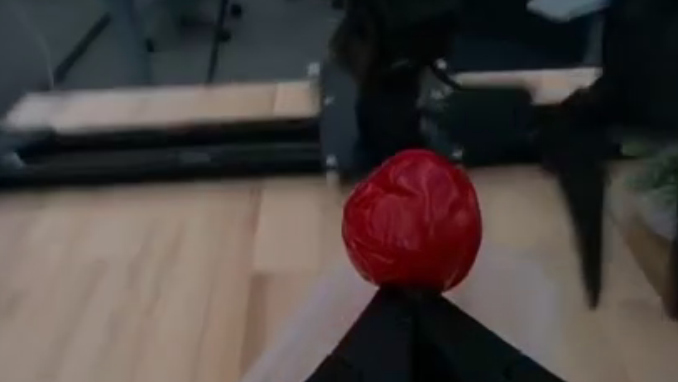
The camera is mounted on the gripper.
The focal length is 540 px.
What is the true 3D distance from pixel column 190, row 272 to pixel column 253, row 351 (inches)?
3.6 inches

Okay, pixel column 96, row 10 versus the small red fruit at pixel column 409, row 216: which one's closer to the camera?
The small red fruit at pixel column 409, row 216

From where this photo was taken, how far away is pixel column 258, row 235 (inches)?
17.0 inches

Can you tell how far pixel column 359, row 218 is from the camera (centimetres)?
11.0 centimetres

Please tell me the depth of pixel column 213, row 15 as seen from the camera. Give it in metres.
3.165 metres

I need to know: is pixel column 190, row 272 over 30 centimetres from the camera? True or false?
True

